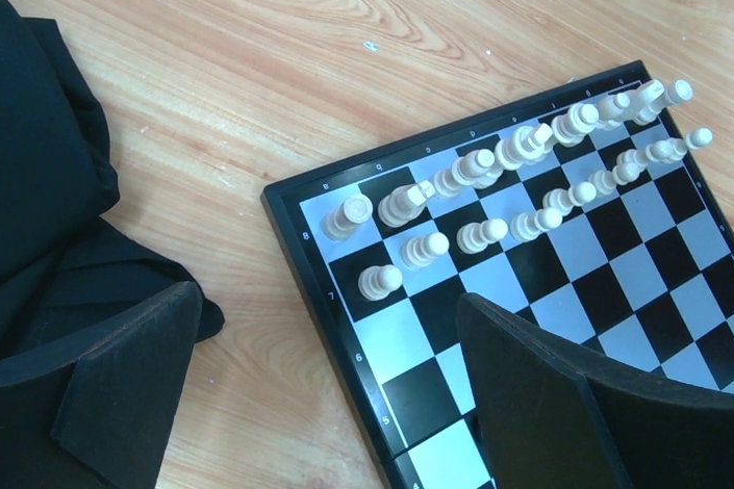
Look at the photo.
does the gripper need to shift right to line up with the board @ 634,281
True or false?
True

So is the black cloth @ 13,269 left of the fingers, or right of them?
Left

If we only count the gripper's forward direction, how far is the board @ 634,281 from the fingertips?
~2.9 inches

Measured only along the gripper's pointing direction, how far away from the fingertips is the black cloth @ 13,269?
~0.7 inches

